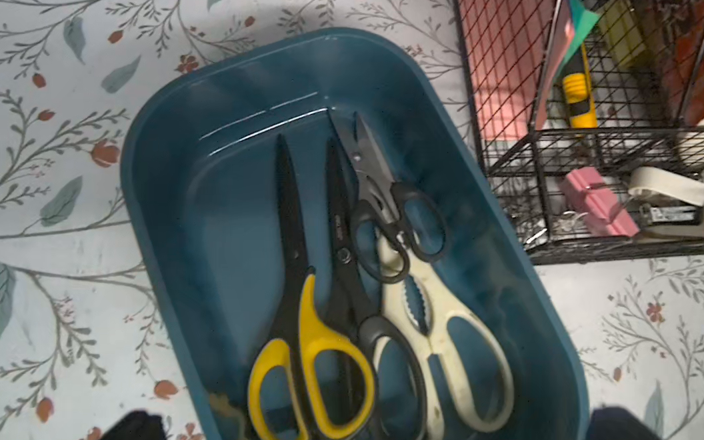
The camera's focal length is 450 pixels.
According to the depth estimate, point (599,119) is 332 millimetres from the camera.
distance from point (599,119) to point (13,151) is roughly 398 millimetres
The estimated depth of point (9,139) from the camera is 274 millimetres.
